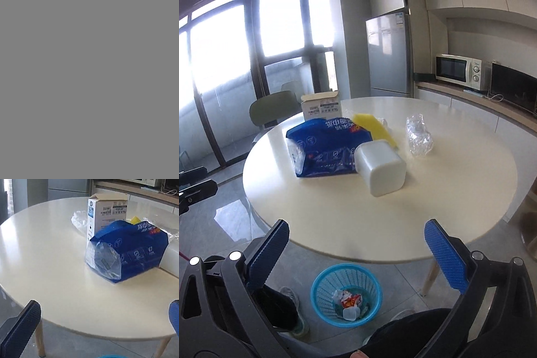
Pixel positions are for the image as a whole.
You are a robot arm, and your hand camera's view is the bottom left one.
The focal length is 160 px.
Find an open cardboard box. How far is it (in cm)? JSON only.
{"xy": [107, 211], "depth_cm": 29.2}
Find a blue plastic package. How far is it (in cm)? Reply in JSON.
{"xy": [128, 250], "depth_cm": 29.1}
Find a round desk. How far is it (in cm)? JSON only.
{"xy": [55, 279], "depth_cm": 26.4}
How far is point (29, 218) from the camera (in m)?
0.493
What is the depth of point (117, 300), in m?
0.238
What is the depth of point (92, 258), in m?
0.273
